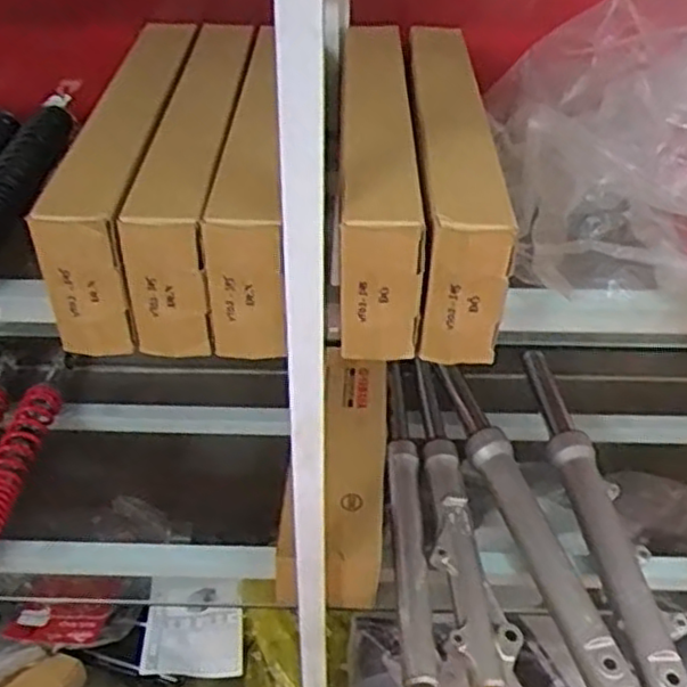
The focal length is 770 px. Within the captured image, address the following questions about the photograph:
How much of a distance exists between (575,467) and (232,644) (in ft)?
1.834

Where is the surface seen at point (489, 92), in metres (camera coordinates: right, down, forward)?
(0.145, -0.250, 0.769)

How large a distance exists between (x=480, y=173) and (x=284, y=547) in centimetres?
40.7

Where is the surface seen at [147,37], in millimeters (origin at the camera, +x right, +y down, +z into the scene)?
(-193, -302, 759)

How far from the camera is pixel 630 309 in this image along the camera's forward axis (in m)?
0.608

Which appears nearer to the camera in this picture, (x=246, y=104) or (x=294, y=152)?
(x=294, y=152)

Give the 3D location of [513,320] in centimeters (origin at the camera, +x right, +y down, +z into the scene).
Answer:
(13.2, -1.8, 60.4)

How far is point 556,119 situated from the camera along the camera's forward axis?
56.3 cm

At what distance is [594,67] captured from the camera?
2.243 ft

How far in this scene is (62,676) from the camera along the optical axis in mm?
1060

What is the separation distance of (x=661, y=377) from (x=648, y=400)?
3.8 centimetres

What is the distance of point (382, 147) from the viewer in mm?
565

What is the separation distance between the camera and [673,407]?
1.089 meters

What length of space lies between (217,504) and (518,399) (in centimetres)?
56.3

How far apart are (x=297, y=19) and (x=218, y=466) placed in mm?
944

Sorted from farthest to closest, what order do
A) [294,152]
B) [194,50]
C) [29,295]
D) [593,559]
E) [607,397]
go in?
[607,397]
[593,559]
[194,50]
[29,295]
[294,152]

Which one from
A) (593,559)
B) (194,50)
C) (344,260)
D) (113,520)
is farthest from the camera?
(113,520)

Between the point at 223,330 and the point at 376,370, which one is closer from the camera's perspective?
the point at 223,330

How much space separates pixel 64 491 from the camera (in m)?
1.231

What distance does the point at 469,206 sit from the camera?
48.4 centimetres

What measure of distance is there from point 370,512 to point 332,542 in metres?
0.059

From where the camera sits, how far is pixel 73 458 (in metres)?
1.167

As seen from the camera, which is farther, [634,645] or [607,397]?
[607,397]
